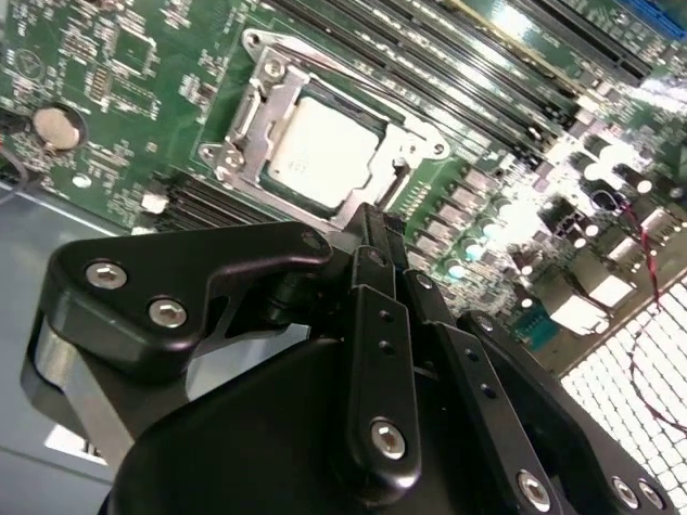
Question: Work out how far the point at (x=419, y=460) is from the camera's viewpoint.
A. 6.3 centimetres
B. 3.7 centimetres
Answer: A. 6.3 centimetres

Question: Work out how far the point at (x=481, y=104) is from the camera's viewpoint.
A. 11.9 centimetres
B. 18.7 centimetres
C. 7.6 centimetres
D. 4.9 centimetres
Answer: B. 18.7 centimetres

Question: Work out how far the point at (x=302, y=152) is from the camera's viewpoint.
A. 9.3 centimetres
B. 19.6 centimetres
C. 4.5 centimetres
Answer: B. 19.6 centimetres

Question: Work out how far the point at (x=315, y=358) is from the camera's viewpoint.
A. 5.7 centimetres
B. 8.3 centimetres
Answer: B. 8.3 centimetres

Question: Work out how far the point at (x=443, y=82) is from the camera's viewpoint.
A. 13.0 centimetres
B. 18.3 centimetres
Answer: B. 18.3 centimetres

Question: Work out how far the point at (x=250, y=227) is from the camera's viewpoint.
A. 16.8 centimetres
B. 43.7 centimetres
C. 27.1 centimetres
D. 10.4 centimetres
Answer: D. 10.4 centimetres

